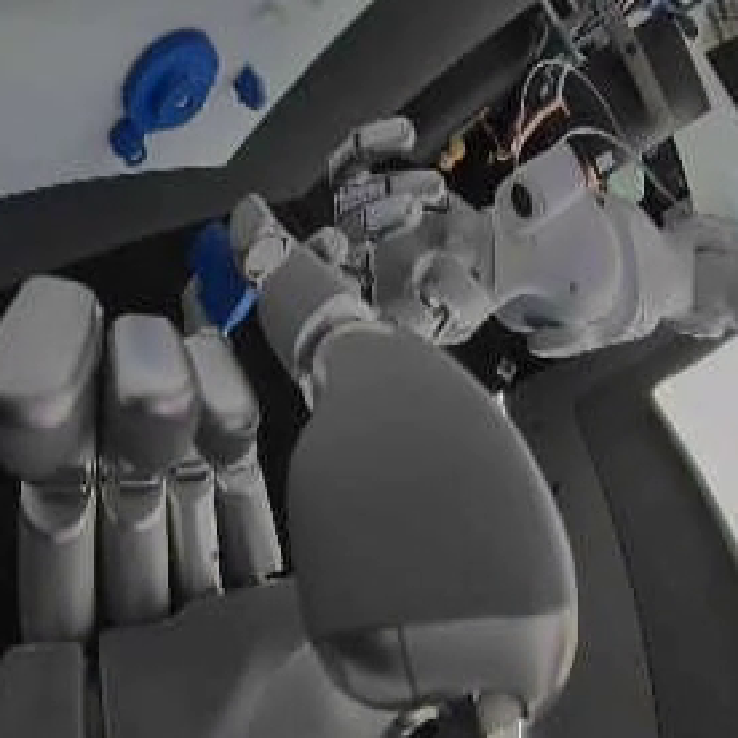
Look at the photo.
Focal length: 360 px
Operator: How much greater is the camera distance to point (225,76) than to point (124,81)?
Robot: 68 mm
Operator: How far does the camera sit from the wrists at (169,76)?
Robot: 147 mm
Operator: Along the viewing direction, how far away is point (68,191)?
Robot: 180 mm
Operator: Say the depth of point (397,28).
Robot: 333 mm
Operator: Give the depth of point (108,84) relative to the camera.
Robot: 131 mm
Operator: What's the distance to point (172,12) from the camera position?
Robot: 127 mm
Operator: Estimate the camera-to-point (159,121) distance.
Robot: 163 mm
